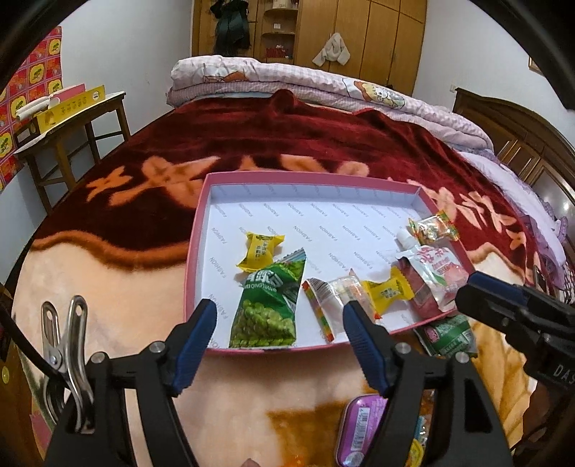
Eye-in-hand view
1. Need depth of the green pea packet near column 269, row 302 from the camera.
Depth: 12.5cm.
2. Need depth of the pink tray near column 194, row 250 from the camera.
Depth: 16.0cm.
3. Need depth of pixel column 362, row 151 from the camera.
Depth: 41.7cm.
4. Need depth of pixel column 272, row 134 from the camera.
Depth: 40.5cm.
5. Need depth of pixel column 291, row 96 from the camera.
Depth: 60.7cm.
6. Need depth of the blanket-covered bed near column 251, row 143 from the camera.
Depth: 33.7cm.
